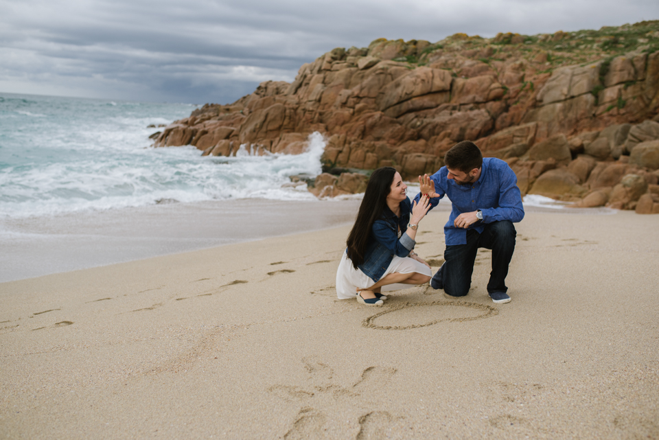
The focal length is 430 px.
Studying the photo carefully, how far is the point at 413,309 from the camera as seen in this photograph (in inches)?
126

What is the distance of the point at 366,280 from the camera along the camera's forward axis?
3352 mm

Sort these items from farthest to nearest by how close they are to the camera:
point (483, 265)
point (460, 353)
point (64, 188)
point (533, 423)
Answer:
point (64, 188) → point (483, 265) → point (460, 353) → point (533, 423)

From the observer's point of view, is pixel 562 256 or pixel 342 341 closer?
pixel 342 341

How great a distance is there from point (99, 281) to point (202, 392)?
3071 mm

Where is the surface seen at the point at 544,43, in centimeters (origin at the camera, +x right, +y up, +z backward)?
(1331, 1091, -2642)

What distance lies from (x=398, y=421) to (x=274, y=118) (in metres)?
20.0

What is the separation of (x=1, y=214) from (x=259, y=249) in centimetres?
604

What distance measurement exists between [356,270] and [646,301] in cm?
206

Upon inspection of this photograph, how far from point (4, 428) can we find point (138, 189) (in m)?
10.2

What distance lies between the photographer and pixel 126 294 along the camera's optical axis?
407cm

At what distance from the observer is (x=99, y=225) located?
25.4 ft

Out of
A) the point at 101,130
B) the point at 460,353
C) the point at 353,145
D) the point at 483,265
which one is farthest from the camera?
the point at 101,130

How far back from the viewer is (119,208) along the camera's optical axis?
960cm

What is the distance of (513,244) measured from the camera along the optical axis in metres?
3.11

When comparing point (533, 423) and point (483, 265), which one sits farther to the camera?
point (483, 265)

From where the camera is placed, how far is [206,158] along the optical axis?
1894 centimetres

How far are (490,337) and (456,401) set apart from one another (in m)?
0.77

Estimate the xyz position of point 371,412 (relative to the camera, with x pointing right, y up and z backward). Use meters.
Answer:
(0.19, -0.87, -1.92)

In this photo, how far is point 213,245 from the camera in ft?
21.2

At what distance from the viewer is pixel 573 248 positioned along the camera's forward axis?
493 centimetres

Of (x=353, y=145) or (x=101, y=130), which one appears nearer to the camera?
(x=353, y=145)

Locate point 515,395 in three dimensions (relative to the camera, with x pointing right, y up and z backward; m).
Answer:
(0.86, -0.81, -1.96)
